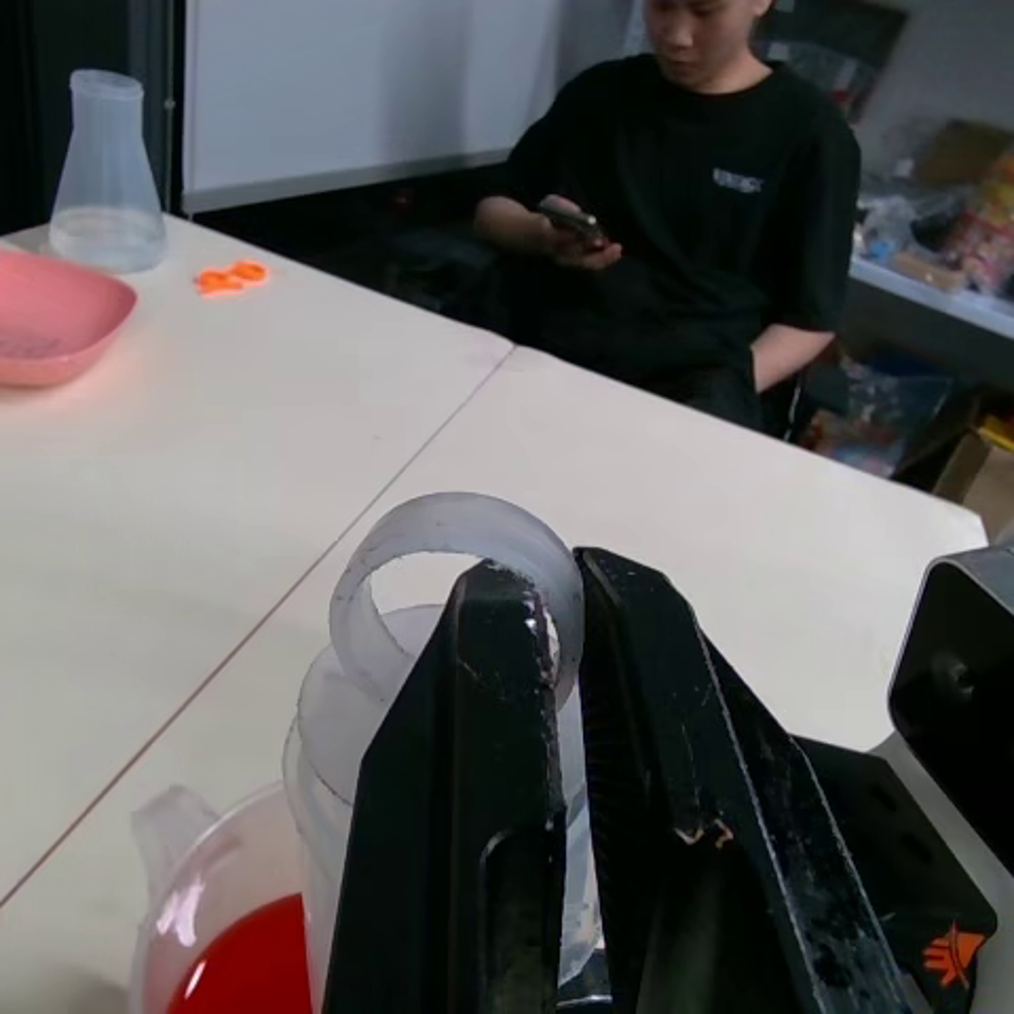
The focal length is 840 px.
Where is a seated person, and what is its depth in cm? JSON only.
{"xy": [698, 191], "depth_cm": 111.5}
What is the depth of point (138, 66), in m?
0.912
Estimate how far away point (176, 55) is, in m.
0.925
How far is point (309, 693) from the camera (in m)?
0.113
